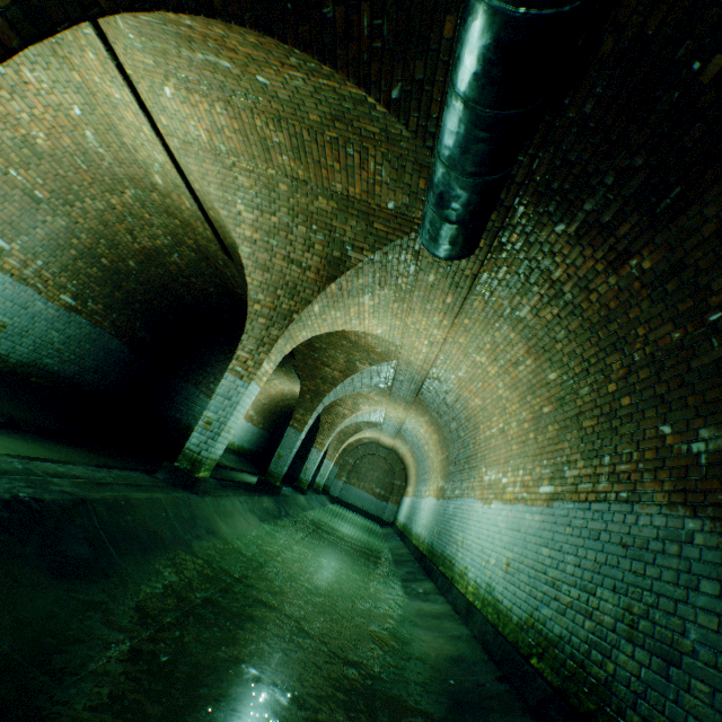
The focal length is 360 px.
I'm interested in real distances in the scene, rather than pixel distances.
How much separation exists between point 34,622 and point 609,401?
4885 mm

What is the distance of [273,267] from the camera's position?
5996 millimetres

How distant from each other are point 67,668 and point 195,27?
4.54m

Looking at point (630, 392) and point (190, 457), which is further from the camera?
point (190, 457)

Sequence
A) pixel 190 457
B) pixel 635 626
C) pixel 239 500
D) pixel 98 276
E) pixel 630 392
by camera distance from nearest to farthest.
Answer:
1. pixel 635 626
2. pixel 630 392
3. pixel 190 457
4. pixel 239 500
5. pixel 98 276

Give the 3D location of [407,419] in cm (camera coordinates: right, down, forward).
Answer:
(191, 237, 1470)

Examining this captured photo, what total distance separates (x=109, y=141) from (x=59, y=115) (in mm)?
646

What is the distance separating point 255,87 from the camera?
3842mm

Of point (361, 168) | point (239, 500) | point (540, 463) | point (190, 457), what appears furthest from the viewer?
point (239, 500)

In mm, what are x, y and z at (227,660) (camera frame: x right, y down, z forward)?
(-1009, 2261, 2725)

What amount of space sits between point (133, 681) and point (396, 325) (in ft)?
21.0

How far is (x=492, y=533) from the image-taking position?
235 inches

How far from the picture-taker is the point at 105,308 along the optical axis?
863cm

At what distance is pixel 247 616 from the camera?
11.6 ft

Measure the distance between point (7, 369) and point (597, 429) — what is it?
33.3 ft

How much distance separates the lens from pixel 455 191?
114 inches

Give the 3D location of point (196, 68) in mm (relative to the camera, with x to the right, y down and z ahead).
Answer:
(-1783, -3180, 3922)

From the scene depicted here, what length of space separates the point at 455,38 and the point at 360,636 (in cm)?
607

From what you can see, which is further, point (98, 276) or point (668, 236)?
point (98, 276)

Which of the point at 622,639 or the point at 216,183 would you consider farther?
the point at 216,183

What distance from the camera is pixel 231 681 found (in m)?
2.51

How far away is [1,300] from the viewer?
6602 mm

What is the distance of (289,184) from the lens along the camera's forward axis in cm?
509
